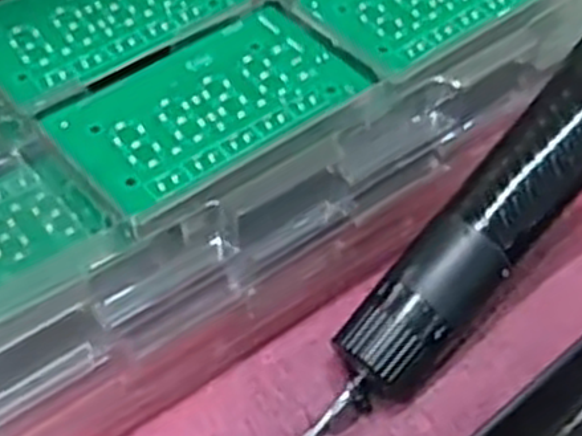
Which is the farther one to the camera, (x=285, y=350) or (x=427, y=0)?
(x=427, y=0)

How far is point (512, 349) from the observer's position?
36.6 cm

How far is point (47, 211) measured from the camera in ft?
1.079

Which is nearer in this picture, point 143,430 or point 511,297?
point 143,430

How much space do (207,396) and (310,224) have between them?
72 millimetres

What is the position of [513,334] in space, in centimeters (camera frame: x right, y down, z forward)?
(8.4, 4.4, 37.0)

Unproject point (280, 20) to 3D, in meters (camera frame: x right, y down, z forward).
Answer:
(-0.004, -0.077, 0.380)

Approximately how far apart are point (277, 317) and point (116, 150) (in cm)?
8.8

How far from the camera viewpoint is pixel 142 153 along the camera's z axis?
1.088ft

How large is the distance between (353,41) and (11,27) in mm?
132

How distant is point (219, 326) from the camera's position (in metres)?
0.352

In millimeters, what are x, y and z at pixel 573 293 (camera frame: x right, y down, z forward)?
(108, 29, 380)

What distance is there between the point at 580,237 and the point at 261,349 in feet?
0.462

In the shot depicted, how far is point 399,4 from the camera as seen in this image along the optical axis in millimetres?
396

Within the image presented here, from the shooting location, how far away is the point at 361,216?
0.364 m

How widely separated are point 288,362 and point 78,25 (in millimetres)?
153

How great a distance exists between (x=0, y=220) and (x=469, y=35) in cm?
19.1

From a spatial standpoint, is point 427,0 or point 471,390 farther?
point 427,0

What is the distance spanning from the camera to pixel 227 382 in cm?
35.1

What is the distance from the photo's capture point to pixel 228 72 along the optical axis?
1.181ft

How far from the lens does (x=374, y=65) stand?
1.205 feet
